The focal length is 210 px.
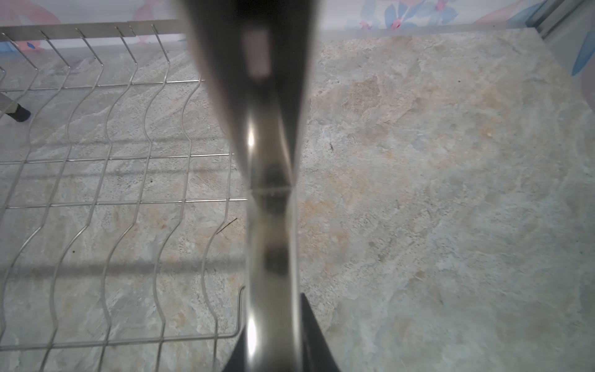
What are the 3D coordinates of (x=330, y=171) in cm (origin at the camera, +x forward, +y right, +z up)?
(22.1, 5.2, 1.5)

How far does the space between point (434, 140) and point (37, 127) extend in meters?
0.460

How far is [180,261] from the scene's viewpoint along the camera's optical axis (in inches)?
7.58

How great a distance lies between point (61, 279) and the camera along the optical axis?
7.44 inches

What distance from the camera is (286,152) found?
0.068 m

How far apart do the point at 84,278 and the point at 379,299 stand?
0.865 ft

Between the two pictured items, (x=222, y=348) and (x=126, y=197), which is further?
(x=126, y=197)

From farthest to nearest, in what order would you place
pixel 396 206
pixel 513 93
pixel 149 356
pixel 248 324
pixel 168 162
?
1. pixel 513 93
2. pixel 168 162
3. pixel 396 206
4. pixel 149 356
5. pixel 248 324

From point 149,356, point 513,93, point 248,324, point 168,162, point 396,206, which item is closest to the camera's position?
point 248,324

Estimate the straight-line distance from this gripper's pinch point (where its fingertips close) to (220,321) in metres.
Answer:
0.110

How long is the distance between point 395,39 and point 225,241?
0.331 meters

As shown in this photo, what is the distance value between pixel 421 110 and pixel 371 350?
0.241 m

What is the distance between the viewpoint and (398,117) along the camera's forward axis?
0.243m

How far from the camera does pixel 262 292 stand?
0.240 ft

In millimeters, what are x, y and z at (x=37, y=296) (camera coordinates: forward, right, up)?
(184, -216, -92)

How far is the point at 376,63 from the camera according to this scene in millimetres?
273

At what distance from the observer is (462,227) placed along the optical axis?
0.199m

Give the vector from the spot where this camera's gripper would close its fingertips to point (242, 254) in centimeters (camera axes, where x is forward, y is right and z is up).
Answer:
(9.9, -3.5, -0.9)

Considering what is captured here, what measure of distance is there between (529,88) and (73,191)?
1.748 ft

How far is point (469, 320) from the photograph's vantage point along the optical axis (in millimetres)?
173

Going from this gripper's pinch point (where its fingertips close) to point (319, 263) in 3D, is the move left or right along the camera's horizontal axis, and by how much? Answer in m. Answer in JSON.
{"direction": "right", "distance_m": 0.036}

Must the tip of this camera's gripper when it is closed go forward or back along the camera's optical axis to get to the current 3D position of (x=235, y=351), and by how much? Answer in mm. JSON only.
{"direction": "back", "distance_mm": 33}

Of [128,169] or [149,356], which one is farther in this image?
[128,169]

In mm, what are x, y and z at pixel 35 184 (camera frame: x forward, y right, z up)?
(221, -261, 2)

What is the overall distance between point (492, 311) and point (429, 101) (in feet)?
0.682

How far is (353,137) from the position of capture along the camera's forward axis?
0.770ft

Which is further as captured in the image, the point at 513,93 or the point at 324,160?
the point at 513,93
